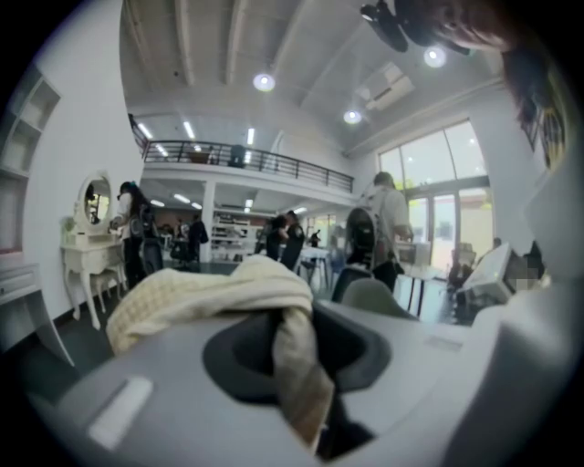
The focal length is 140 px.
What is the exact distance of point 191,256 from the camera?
225.7cm

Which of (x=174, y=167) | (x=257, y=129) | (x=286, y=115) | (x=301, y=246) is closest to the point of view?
(x=301, y=246)

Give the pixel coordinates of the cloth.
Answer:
(211,293)

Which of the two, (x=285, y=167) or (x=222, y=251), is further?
(x=285, y=167)

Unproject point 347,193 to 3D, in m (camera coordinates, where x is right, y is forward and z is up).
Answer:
(2.035, 4.866, 1.529)

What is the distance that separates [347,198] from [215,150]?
487.2 centimetres

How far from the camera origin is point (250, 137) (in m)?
5.295

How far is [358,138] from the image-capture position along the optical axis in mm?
4285

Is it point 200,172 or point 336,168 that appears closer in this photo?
point 200,172

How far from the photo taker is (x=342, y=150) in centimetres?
509.6

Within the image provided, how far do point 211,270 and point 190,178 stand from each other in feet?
8.257

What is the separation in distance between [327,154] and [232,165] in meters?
3.627

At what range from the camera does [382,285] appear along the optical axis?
2.100 feet

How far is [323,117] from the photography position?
408.0 centimetres

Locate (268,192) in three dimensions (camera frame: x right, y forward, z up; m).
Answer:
(-0.815, 4.363, 1.363)

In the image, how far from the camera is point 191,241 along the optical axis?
2.333 metres

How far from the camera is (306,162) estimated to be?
4462mm

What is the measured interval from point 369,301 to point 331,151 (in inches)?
232.39
